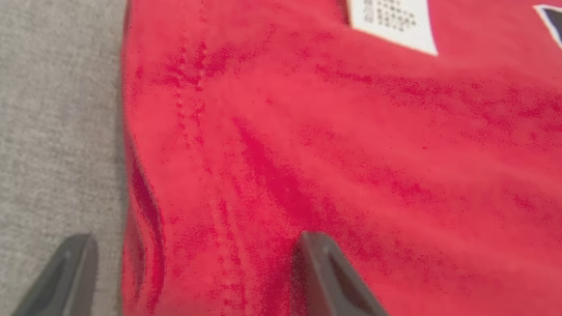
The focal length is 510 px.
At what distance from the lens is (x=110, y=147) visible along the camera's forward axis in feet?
0.363

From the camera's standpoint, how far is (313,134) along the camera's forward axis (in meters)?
0.123

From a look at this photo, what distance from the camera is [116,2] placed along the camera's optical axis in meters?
0.139

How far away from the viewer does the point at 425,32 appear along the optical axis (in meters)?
0.159

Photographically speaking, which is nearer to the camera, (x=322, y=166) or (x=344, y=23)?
(x=322, y=166)

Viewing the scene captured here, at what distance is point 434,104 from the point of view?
0.143 metres

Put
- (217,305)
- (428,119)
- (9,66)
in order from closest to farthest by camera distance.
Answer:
(217,305) → (9,66) → (428,119)

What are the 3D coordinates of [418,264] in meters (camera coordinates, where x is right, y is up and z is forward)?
(0.029, -0.023, 0.112)

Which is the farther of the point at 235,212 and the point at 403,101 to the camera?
the point at 403,101

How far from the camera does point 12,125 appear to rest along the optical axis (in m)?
0.104

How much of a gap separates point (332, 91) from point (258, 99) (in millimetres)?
21

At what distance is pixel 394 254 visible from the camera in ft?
0.366

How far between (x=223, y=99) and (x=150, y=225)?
3.8 cm

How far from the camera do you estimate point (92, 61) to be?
123 millimetres

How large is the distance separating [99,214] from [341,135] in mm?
59

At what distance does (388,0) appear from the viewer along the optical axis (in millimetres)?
160

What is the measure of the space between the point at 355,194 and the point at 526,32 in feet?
0.357

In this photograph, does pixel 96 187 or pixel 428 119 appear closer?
pixel 96 187

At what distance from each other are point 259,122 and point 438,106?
2.04 inches

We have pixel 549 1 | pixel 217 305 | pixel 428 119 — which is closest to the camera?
pixel 217 305

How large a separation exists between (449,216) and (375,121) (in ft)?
0.096

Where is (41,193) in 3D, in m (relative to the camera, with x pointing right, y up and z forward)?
(-0.048, -0.007, 0.097)

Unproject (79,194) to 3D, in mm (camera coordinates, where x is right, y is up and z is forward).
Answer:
(-42, -7, 101)
